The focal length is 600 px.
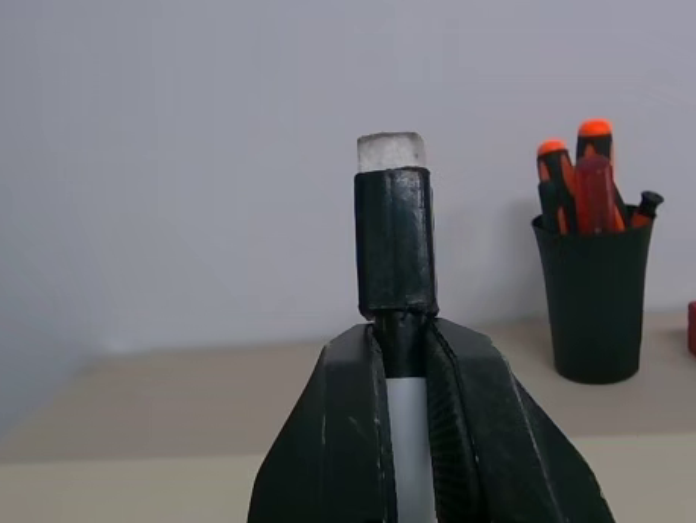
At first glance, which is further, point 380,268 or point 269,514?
point 380,268

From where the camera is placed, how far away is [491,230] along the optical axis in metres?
0.529

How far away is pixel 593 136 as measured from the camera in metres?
0.426

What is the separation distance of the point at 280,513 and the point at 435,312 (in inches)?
1.90

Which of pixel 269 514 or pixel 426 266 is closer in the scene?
pixel 269 514

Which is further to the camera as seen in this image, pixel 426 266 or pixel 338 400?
pixel 426 266

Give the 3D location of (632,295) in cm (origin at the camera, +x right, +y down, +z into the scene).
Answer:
(20.1, 2.4, 42.4)

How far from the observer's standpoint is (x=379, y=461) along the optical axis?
0.208 feet

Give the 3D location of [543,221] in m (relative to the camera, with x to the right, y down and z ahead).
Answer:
(0.143, -0.029, 0.443)

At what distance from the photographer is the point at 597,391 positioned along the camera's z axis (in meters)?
0.427

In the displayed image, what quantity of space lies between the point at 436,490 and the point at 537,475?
18 mm

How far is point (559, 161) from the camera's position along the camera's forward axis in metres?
0.460

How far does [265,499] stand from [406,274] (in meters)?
0.048

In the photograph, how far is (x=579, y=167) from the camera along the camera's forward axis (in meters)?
0.420

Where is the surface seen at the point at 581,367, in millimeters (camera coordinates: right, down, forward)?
(172, 78, 440)

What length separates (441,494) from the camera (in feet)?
0.242

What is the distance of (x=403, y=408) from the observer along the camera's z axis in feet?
0.302

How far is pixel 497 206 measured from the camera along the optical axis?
20.62 inches

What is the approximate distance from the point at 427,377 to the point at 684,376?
1.355ft

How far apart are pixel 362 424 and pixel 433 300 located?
3.8 centimetres

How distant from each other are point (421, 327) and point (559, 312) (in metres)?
0.382
